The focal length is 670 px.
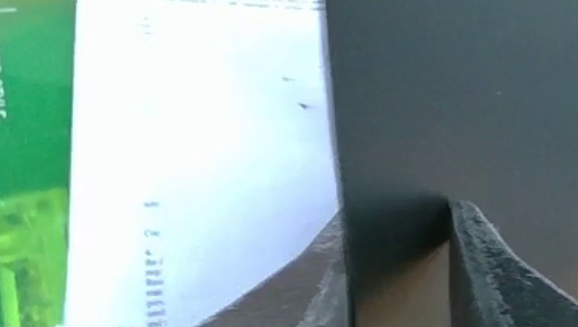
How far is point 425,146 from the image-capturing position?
126mm

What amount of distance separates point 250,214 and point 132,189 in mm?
52

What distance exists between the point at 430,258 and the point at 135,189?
202 mm

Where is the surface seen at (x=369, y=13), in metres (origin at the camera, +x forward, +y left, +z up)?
(0.110, -0.013, 0.025)

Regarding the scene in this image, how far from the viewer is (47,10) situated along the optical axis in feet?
1.13

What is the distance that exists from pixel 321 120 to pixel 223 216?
2.78 inches

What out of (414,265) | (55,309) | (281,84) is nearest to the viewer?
(414,265)

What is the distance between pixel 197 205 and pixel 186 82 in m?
0.06

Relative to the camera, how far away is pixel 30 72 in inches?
12.97

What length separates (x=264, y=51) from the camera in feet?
1.16

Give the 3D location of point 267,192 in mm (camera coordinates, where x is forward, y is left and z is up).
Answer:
(324, 9, -14)

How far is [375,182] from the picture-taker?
123mm

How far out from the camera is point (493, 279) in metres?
0.09

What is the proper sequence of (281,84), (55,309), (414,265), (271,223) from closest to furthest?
(414,265) < (55,309) < (271,223) < (281,84)

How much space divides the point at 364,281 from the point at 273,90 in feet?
0.75

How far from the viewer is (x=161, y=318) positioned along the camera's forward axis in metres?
0.29

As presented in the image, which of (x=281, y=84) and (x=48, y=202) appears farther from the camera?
(x=281, y=84)

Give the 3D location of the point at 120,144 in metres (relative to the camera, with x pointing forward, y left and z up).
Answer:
(0.320, 0.074, 0.009)

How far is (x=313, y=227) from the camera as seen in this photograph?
0.32m

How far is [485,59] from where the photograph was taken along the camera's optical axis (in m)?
0.13

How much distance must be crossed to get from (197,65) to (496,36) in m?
0.23

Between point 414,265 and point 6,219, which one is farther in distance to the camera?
point 6,219

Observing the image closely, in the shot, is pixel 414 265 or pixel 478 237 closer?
pixel 478 237
